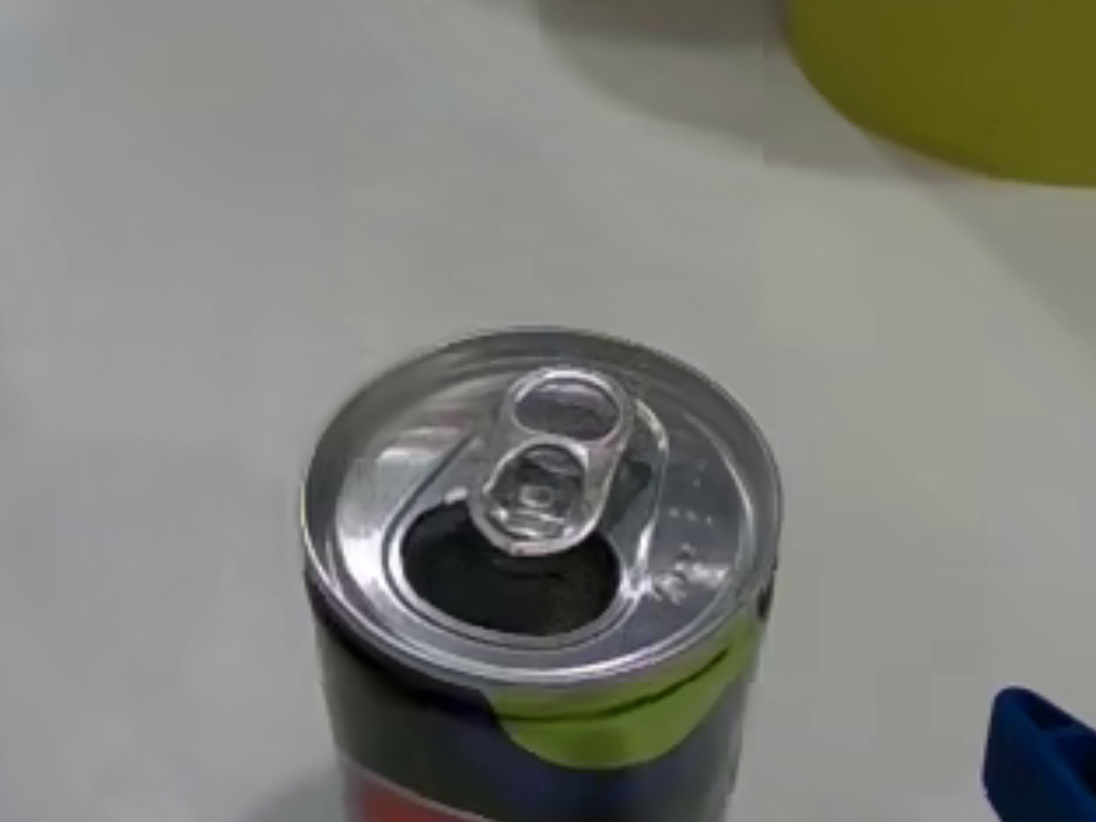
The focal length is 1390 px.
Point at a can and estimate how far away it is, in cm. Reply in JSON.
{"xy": [540, 711], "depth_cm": 13.2}
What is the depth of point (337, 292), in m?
0.337
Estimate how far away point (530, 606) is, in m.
0.139
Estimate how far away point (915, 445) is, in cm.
29.5
